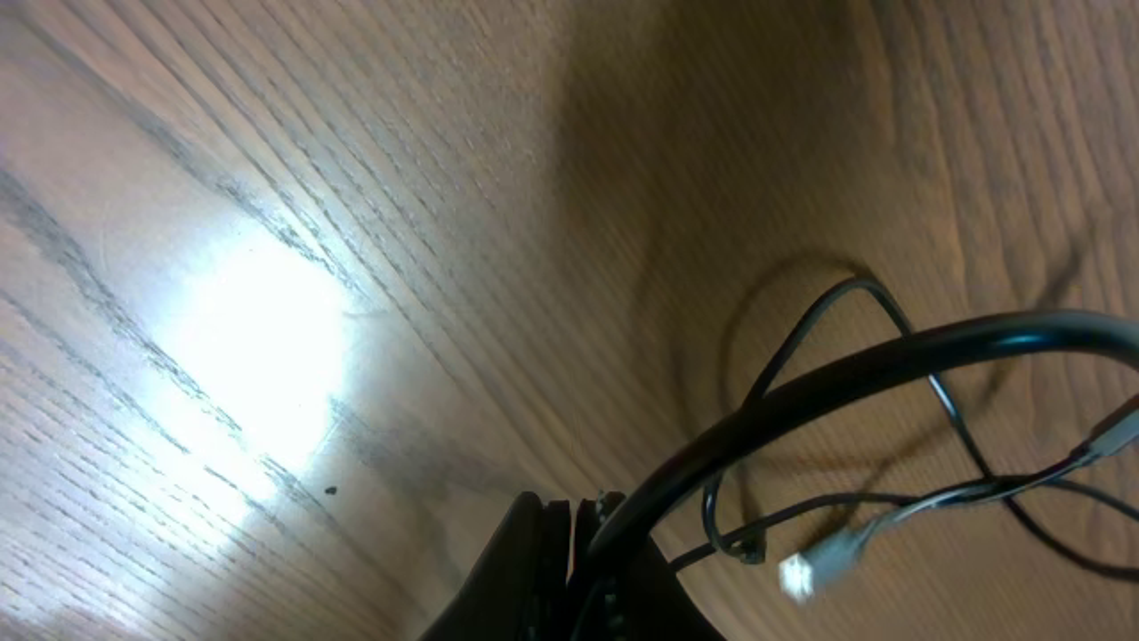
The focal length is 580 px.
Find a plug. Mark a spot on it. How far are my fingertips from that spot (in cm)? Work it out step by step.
Where the fingertips would meet: pixel (567, 526), depth: about 9.5 cm
Plug: pixel (821, 563), depth: about 27.8 cm
Forward = object depth - fingertip depth = 27.8 - 9.5 = 18.3 cm
Right of the fingertips: about 12.1 cm
Down from the fingertips: about 8.3 cm
Total distance = sqrt(forward^2 + right^2 + down^2) = sqrt(18.3^2 + 12.1^2 + 8.3^2) = 23.5 cm
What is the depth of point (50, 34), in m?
0.158
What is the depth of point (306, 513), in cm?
22.0
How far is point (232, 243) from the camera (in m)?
0.184
